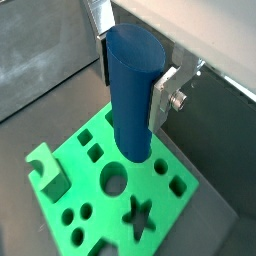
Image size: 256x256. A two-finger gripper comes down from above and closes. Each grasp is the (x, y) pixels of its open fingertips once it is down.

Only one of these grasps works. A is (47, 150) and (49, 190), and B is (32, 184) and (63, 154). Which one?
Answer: B

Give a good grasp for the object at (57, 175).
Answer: [[51, 203], [58, 149]]

